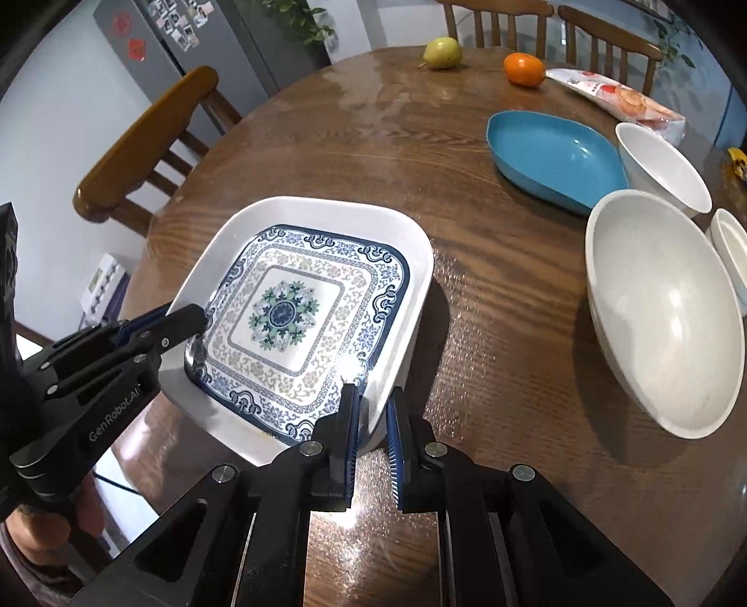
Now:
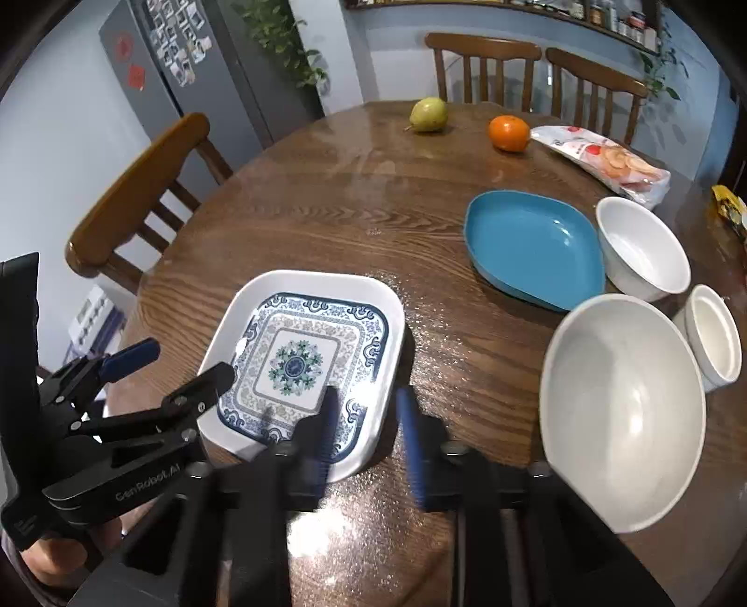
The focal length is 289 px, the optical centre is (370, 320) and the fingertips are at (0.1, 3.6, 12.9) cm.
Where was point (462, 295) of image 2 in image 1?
[488, 197]
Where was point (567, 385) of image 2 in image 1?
[606, 283]
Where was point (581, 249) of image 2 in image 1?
[604, 167]
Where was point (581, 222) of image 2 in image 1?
[601, 143]
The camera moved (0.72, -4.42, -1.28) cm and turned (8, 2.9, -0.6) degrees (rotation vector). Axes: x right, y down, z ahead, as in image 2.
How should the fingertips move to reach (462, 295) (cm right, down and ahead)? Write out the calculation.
In image 1: (488, 197)
Lens distortion: too large to triangulate
Depth ~ 21.8 cm
Right of the camera ~ 7.2 cm
Down from the camera ~ -1.9 cm
Offset = (right, down, depth) - fingertips = (7.2, -1.9, 21.8) - (0.1, 3.6, 12.9) = (7.1, -5.5, 8.9) cm
Between the fingers? no
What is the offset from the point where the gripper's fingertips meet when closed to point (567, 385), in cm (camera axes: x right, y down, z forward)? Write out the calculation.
In image 1: (606, 283)
Lens distortion: too large to triangulate
Depth ~ 15.0 cm
Right of the camera ~ 12.6 cm
Down from the camera ~ 4.2 cm
Offset = (right, down, depth) - fingertips = (12.6, 4.2, 15.0) - (0.1, 3.6, 12.9) = (12.5, 0.6, 2.1) cm
Between the fingers? no
